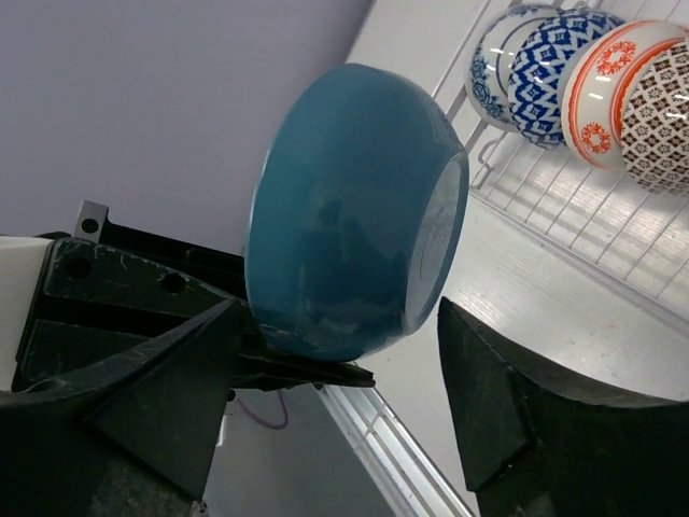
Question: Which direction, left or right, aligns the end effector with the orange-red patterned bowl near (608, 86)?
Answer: Right.

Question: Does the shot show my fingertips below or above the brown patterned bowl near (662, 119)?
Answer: Below.

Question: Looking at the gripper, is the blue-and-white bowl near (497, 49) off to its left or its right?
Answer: Right.

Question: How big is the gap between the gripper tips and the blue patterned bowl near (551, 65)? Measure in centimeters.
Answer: 29.8 cm.

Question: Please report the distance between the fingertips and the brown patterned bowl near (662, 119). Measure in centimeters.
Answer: 26.4 cm.

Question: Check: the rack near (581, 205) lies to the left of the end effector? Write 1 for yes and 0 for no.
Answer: 0

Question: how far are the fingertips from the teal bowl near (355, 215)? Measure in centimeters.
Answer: 4.0 cm.

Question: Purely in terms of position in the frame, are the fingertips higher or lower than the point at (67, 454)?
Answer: Higher.

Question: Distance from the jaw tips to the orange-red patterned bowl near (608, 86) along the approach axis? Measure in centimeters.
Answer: 20.4 cm.

